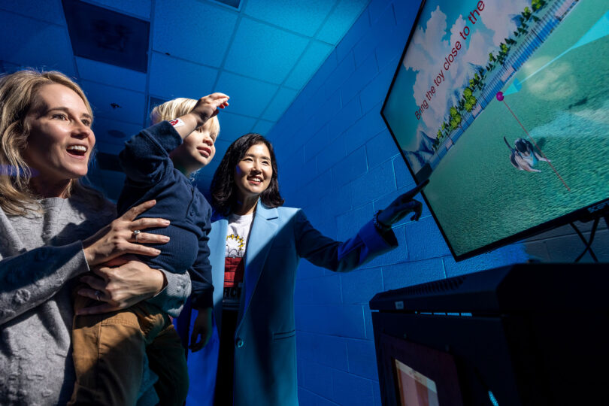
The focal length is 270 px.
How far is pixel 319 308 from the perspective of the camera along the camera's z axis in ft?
6.74

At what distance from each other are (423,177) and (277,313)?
924mm

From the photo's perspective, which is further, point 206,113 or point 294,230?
point 294,230

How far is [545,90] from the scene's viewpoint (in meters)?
0.60

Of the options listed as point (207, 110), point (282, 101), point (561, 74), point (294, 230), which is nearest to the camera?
point (561, 74)

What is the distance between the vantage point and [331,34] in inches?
87.1

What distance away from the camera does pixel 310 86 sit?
2.70 meters

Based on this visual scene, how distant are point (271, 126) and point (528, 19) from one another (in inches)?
123

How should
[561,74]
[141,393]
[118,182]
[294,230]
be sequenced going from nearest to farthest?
[561,74], [141,393], [294,230], [118,182]

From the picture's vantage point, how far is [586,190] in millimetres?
566

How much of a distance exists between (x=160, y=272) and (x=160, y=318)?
5.5 inches

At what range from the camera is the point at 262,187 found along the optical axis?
5.11 feet

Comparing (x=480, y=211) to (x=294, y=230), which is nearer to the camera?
(x=480, y=211)

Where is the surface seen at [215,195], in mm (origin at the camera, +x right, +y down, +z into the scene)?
(-547, -48, 1656)

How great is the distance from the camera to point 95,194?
1.02 meters

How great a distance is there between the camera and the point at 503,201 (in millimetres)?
764

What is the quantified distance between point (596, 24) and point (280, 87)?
8.59ft

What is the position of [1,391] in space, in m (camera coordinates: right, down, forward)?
(-0.65, 0.41, 0.58)

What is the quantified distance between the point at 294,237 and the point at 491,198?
968 millimetres

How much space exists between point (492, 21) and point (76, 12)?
2818 millimetres

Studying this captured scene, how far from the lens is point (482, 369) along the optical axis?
41 cm

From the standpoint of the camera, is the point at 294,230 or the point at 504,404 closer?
the point at 504,404

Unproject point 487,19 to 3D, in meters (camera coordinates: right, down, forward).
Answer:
(0.48, -0.48, 0.71)
